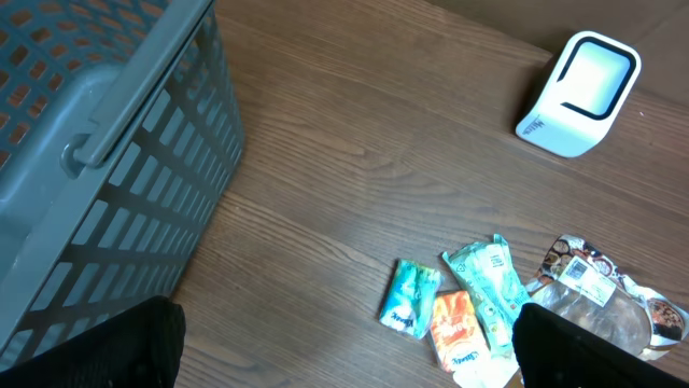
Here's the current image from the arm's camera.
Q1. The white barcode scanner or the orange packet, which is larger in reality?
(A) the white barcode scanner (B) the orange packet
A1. A

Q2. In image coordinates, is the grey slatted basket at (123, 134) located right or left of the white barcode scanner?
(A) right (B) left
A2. B

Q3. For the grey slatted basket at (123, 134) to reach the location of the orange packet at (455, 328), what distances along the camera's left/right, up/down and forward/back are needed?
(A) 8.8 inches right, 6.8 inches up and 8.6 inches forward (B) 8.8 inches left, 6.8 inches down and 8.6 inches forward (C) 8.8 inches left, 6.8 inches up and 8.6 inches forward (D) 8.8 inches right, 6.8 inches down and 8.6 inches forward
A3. D

